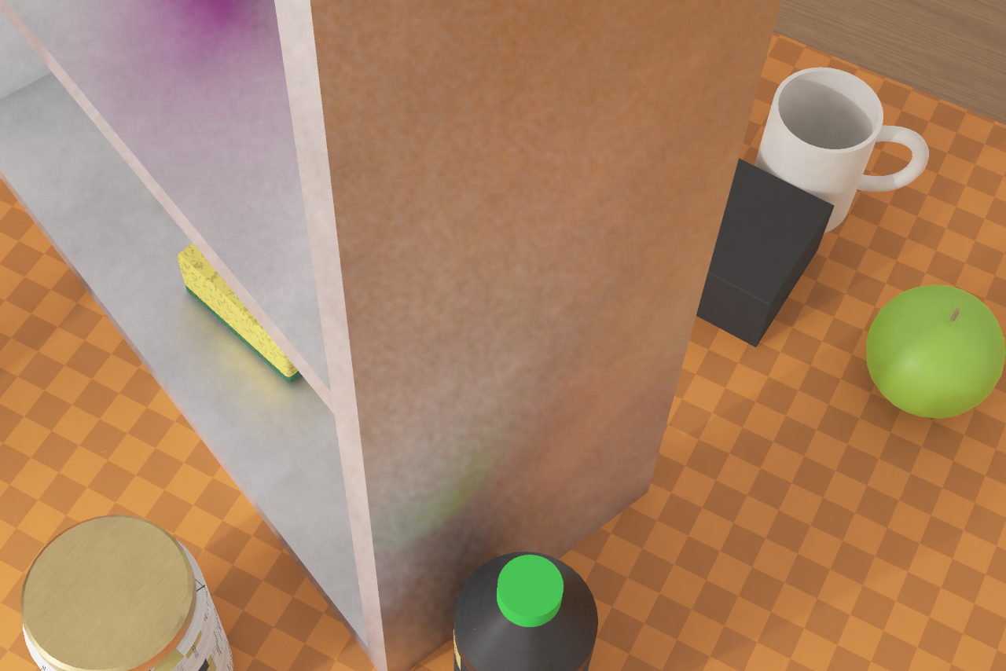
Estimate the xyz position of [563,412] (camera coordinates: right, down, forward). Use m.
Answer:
(0.027, 0.035, 0.665)

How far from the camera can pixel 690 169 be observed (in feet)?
1.847

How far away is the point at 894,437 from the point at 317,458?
33.9 centimetres

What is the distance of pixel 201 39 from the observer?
0.627 meters

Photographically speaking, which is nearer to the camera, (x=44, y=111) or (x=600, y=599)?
(x=600, y=599)

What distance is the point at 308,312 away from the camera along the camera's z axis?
56.0 cm

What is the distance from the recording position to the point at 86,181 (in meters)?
0.935

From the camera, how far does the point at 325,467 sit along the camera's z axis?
0.839 m

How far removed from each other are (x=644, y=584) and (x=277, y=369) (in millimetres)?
244

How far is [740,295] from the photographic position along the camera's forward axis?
0.874 metres

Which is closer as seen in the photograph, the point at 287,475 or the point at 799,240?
the point at 287,475

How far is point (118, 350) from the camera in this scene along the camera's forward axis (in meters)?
0.893

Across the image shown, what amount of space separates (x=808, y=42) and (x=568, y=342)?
134.6cm

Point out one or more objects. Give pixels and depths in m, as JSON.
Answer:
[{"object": "mug", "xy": [832, 124], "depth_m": 0.947}, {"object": "jar", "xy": [120, 602], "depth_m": 0.680}]

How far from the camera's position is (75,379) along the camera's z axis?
882 millimetres

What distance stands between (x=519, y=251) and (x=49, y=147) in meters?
0.531

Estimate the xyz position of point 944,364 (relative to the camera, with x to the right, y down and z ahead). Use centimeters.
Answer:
(24.7, 1.6, 83.1)
